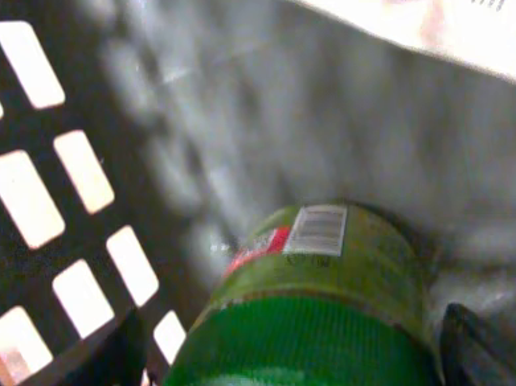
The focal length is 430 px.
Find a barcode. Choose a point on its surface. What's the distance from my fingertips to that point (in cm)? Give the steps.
Where the fingertips would meet: pixel (292, 330), depth ≈ 9.5 cm
Barcode: pixel (316, 235), depth ≈ 11.4 cm
Forward = object depth − fingertip depth = 11.4 − 9.5 = 1.9 cm
Right of the fingertips ≈ 0.6 cm
Down from the fingertips ≈ -1.8 cm
Distance = √(forward² + right² + down²) = √(1.9² + 0.6² + (-1.8)²) = 2.7 cm
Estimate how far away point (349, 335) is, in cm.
8.2
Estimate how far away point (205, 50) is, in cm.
14.3
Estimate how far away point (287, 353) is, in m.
0.076
